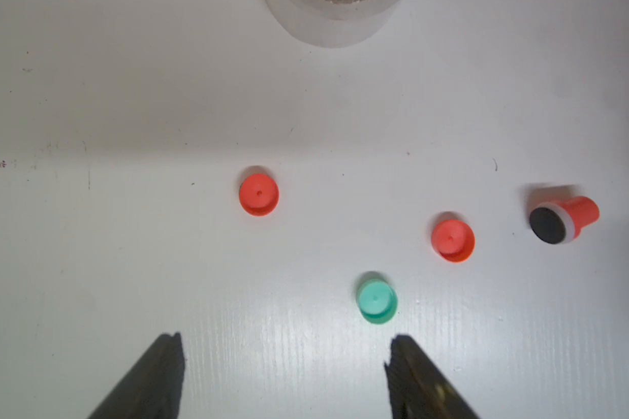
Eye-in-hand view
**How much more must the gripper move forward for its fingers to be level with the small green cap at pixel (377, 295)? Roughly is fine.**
About 10 centimetres.

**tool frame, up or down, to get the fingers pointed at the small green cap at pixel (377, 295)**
Down.

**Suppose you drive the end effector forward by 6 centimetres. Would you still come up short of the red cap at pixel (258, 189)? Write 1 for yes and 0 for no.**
1

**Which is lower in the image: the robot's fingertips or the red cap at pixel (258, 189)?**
The robot's fingertips.

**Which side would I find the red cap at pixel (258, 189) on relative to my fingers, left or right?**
Left.

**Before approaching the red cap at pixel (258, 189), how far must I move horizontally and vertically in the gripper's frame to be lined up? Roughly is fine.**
Left: 2 centimetres; down: 3 centimetres.

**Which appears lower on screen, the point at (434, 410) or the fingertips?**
The point at (434, 410).

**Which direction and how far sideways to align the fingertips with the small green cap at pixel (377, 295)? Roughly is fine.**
Right: 6 centimetres.

